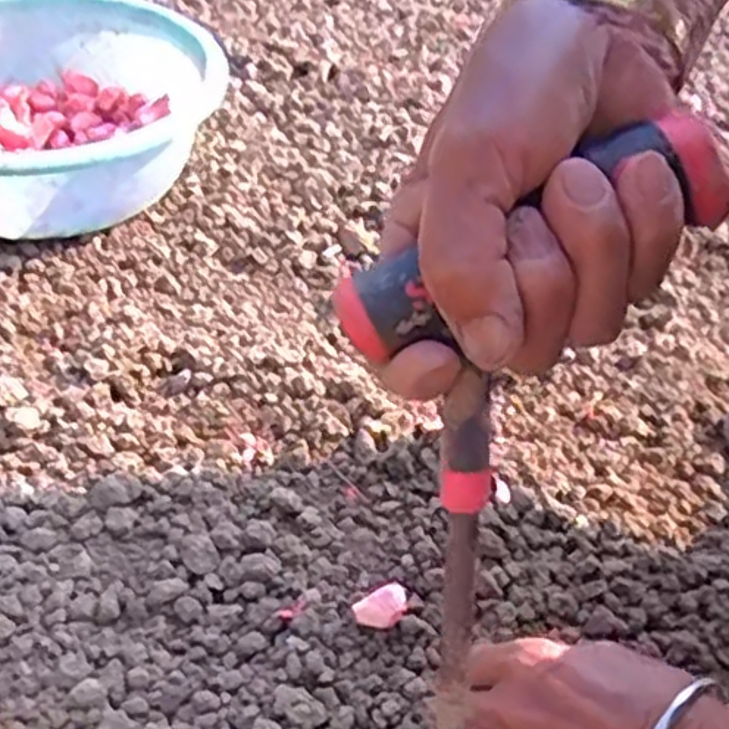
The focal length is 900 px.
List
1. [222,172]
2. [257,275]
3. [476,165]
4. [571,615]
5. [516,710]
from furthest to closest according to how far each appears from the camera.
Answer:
[222,172] → [257,275] → [571,615] → [516,710] → [476,165]

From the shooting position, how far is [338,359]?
2.187ft

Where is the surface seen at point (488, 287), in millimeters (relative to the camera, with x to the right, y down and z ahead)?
(34, -21, 251)

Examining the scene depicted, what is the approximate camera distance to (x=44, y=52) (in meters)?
0.91

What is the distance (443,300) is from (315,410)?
1.221ft

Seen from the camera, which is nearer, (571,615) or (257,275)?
(571,615)

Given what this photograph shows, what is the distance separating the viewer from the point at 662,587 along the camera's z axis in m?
0.53

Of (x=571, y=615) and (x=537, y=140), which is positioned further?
(x=571, y=615)

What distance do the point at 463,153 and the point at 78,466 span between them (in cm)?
40.3

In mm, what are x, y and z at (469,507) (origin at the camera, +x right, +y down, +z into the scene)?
(34, 47, 289)

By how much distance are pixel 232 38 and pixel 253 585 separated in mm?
835

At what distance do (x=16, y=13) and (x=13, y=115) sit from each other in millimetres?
106

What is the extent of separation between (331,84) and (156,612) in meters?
0.74

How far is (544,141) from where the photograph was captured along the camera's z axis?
0.834ft

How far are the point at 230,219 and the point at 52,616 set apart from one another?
0.42 metres

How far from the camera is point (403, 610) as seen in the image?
491mm

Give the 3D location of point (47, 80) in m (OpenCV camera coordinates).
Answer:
(-0.308, -0.274, 0.904)

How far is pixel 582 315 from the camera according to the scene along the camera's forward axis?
10.31 inches

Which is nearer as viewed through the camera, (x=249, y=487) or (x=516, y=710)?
(x=516, y=710)

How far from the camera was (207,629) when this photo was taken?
0.48 meters

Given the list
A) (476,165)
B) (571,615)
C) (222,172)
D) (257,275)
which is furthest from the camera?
(222,172)

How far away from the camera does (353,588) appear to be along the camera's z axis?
511mm

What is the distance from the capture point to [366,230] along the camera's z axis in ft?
2.64
